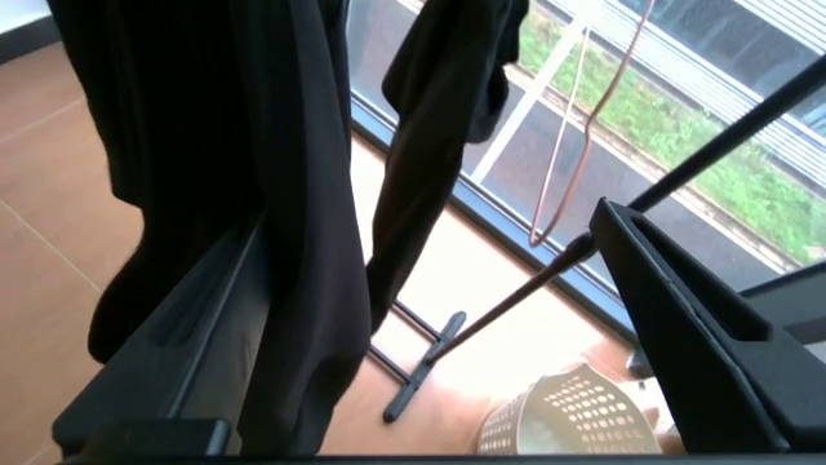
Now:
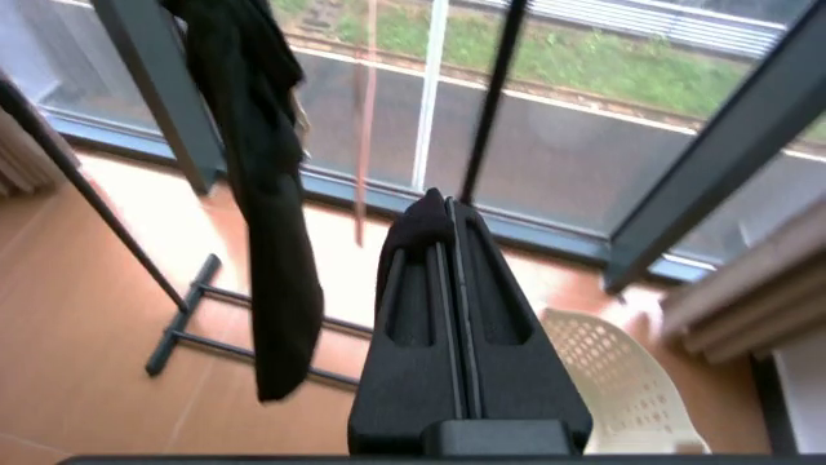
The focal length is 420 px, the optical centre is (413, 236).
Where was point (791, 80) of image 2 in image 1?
out of view
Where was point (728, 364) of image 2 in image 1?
out of view
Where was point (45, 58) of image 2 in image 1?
out of view
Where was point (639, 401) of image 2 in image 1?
out of view
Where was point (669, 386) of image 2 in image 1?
out of view
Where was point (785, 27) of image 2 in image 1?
out of view
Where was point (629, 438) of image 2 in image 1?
out of view
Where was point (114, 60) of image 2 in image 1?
out of view
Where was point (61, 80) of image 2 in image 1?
out of view
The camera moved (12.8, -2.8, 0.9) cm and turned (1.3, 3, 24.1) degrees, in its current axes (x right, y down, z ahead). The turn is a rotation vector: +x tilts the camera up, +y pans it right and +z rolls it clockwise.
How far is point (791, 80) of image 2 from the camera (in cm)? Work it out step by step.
Same point in image 1: out of view, so can't triangulate
Depth ≈ 83.4 cm
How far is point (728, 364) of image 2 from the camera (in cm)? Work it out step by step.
Same point in image 1: out of view, so can't triangulate
Depth ≈ 136.4 cm
